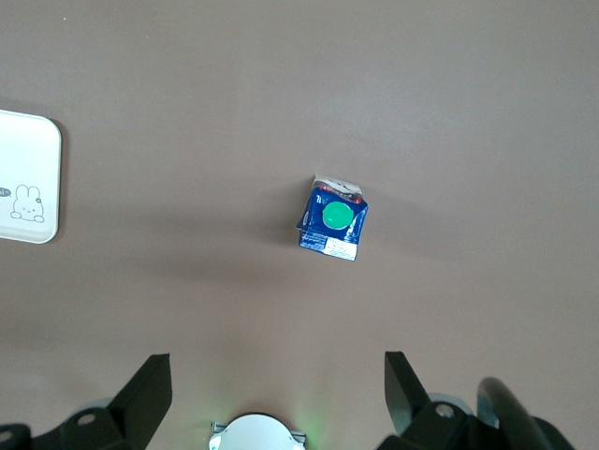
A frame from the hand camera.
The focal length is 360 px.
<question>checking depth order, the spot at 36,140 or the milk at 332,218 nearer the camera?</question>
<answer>The milk at 332,218</answer>
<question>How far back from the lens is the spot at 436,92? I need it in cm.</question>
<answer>58 centimeters</answer>
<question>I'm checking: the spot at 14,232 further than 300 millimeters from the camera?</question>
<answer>Yes</answer>
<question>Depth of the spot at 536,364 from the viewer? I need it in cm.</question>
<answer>66 centimeters</answer>
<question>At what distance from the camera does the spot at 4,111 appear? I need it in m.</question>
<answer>0.60 meters</answer>
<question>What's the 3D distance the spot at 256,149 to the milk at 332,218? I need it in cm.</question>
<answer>23 centimeters</answer>
